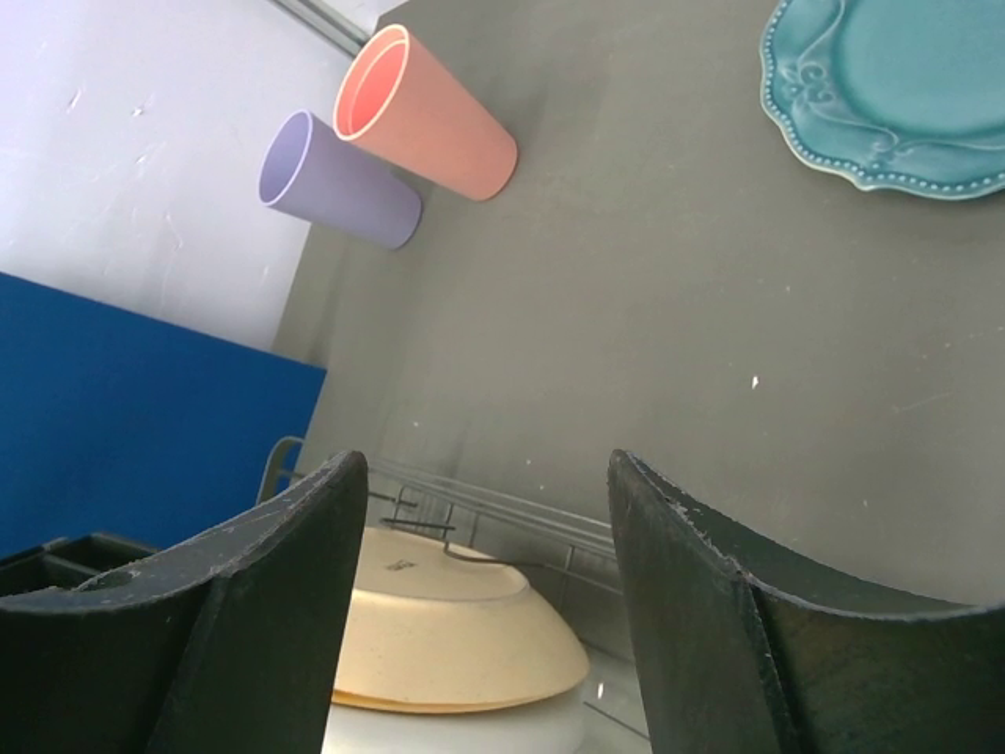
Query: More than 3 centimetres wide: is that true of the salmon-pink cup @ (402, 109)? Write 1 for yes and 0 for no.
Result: 1
